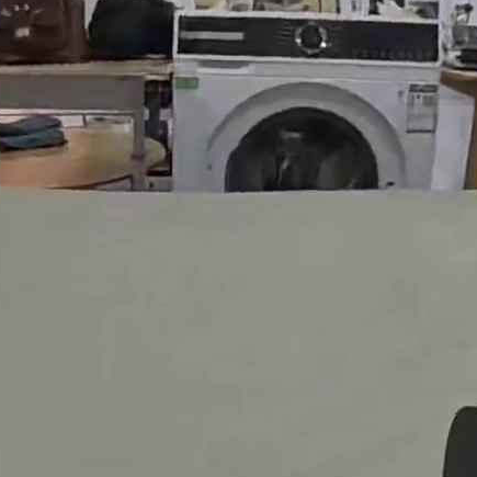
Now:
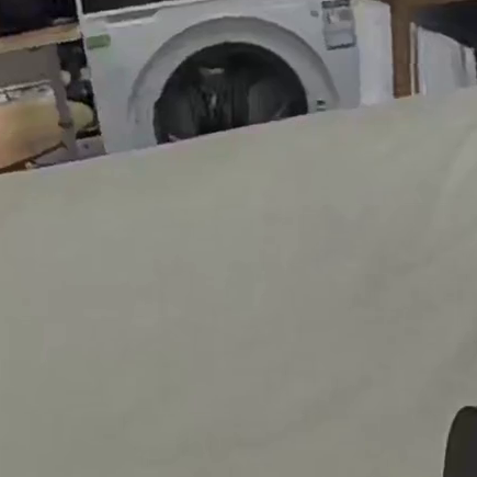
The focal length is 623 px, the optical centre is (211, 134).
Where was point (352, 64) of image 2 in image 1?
[428, 150]
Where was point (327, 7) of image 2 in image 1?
[413, 90]
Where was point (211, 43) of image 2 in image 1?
[295, 105]
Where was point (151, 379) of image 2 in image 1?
[191, 404]
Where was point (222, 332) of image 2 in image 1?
[266, 374]
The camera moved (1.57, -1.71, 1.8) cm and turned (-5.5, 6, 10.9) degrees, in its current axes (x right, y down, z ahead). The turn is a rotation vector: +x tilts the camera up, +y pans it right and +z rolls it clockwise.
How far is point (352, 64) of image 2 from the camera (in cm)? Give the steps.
Same point in image 1: (428, 150)
Lens distortion: too large to triangulate
Depth by eye: about 134.5 cm
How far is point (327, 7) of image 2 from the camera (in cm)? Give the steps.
Same point in image 1: (413, 90)
Lens distortion: too large to triangulate
Depth by eye: about 129.7 cm
